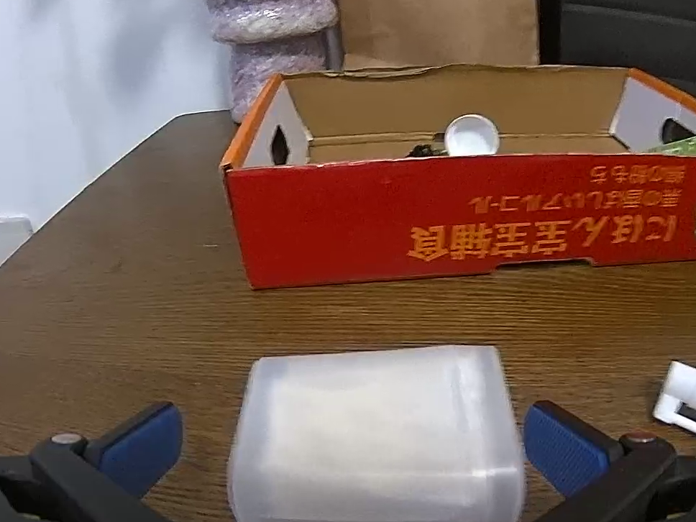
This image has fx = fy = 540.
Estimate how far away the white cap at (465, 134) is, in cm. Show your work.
True size ≈ 4.2 cm
Endpoints: (444, 135), (498, 133)
Size in pixels = √((498 - 444)² + (135 - 133)²) = 54 px
Distance from the camera = focal length × true size / size in pixels = 540 × 4.2 / 54 = 42.0 cm
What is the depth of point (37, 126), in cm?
69.5
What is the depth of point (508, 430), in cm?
14.3
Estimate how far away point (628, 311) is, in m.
0.251
